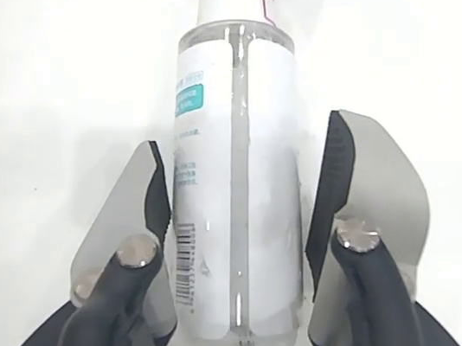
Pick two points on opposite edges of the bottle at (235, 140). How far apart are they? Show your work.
Actual size ≈ 3.0 cm
Opposite edges: (175, 142), (295, 140)
Size in the image = √((295 − 175)² + (142 − 140)²) = 120 px
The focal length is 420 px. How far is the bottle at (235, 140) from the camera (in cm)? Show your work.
Depth = focal length × actual size / size in the image = 420 × 3.0 / 120 = 10.5 cm
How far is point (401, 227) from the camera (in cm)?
8.9
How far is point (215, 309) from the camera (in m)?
0.100
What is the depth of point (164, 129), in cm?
15.3
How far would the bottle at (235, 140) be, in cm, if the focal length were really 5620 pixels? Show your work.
Depth = focal length × actual size / size in the image = 5620 × 3.0 / 120 = 140.5 cm
